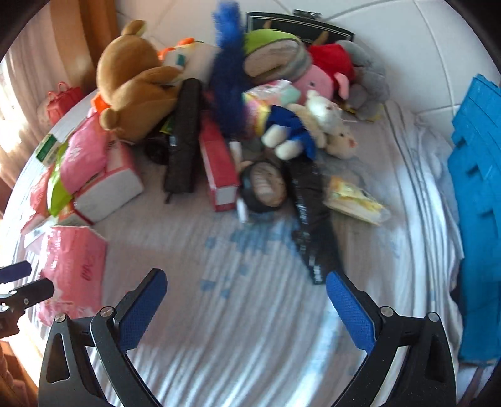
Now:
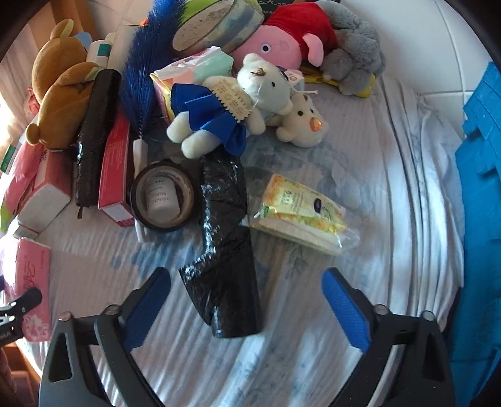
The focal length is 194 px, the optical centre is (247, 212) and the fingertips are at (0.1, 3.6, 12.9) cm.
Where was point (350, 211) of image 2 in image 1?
[379, 200]
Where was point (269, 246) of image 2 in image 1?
[336, 221]
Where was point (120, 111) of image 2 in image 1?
[206, 117]
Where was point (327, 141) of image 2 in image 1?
[356, 155]
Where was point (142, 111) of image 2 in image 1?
[236, 120]
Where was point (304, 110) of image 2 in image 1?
[343, 132]
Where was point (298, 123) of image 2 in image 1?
[341, 142]
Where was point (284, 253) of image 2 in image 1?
[345, 225]
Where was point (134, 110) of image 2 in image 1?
[230, 118]
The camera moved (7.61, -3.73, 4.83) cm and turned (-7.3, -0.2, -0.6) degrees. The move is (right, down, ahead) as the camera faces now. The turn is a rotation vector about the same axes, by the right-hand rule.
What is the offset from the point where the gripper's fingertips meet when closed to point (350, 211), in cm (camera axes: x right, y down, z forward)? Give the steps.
Same point in image 1: (379, 200)
Lens distortion: noticeable, but triangulation still works here
Corrected for the turn = (379, 200) rotated by (7.3, 0.2, 0.6) degrees = (382, 176)
Parallax in y = 176 - 211 = -35 px
Pixels from centre = 176 - 212 = -36 px
Depth = (focal length * move down - pixels from centre * move ahead) / parallax = (194 * (-3.73) - (-36) * 4.83) / (-35) = (-723.62 - (-173.88)) / (-35) = -549.74 / (-35) = 15.7 cm
Right of the camera ~ 9.3 cm
Down from the camera ~ -0.1 cm
Offset = (right, down, depth) - fingertips = (9.3, -0.1, 15.7) - (0.1, 3.6, 12.9) = (9.2, -3.7, 2.8) cm
Is that point where the fingertips would close? no
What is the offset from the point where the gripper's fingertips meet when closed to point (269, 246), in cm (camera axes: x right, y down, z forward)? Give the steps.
Same point in image 1: (336, 221)
Lens distortion: too large to triangulate
Depth ~ 13.9 cm
Right of the camera = (x - centre x) * depth / focal length = (269 - 247) * 13.9 / 194 = 1.6 cm
Down from the camera = (y - centre y) * depth / focal length = (246 - 212) * 13.9 / 194 = 2.4 cm
Offset = (right, down, depth) - fingertips = (1.6, 2.4, 13.9) - (0.1, 3.6, 12.9) = (1.5, -1.2, 1.0) cm
Is that point where the fingertips would close? maybe
